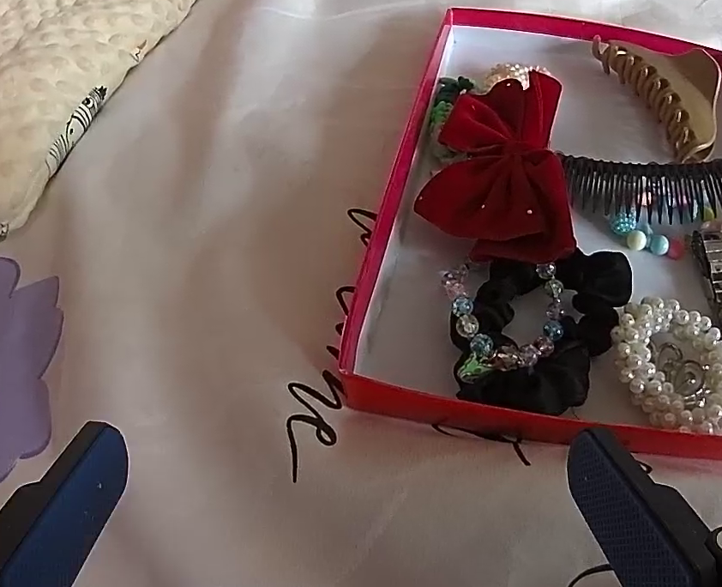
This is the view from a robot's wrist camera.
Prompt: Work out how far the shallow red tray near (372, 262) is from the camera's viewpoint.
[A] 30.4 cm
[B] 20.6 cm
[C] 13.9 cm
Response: B

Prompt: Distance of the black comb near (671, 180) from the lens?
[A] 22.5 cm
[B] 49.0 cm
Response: A

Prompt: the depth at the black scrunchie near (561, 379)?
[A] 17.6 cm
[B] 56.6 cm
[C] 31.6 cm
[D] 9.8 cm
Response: A

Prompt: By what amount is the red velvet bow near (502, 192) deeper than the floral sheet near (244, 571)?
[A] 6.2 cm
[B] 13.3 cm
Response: A

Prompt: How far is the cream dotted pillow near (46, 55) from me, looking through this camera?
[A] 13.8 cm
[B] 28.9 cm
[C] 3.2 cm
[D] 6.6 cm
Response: B

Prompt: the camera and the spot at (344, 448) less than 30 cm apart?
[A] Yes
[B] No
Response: A

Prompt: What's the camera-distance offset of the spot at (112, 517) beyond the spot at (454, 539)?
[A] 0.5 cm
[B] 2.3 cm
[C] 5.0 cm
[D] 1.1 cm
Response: B

